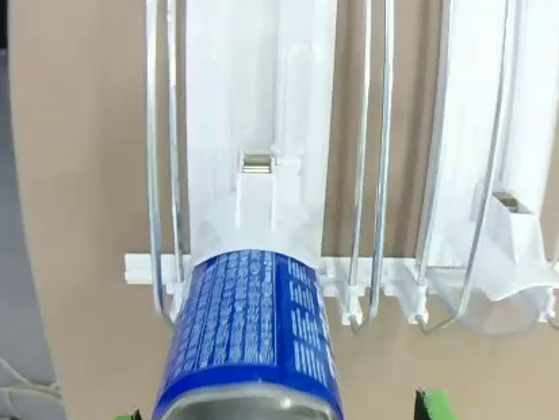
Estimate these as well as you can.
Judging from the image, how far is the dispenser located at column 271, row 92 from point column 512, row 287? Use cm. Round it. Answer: I'd say 13 centimetres.
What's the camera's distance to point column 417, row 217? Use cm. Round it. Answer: Depth: 24 centimetres.
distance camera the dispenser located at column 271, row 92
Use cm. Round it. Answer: The camera is 22 centimetres from the dispenser located at column 271, row 92.
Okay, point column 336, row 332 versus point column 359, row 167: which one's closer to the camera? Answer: Point column 359, row 167 is closer to the camera.
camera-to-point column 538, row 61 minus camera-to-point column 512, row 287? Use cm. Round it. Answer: Point column 538, row 61 is farther by 3 centimetres.
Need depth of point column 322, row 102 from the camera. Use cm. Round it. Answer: I'd estimate 22 centimetres.
